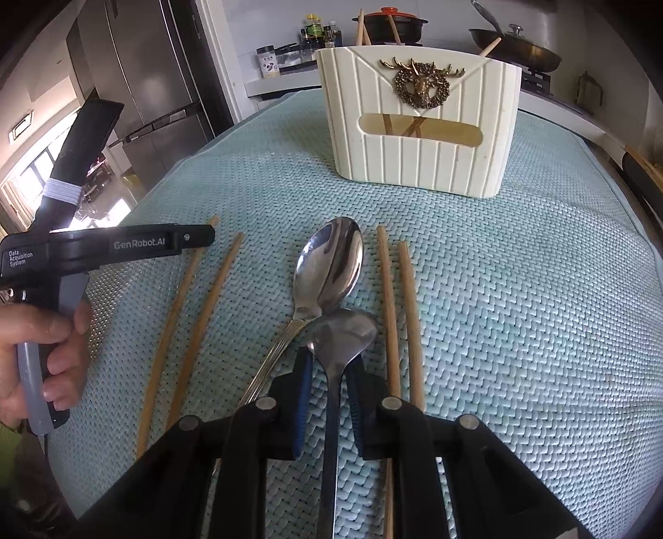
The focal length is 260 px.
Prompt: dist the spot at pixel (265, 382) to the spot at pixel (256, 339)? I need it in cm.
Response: Roughly 2.8 centimeters.

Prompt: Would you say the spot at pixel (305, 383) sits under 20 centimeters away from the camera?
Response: Yes.

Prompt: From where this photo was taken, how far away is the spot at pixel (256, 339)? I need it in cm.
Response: Close to 14.2 centimeters.

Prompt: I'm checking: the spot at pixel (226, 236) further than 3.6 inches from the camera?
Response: Yes.

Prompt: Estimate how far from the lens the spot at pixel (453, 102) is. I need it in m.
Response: 0.126 meters, roughly.

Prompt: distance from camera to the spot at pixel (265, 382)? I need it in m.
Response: It's 0.125 meters away.

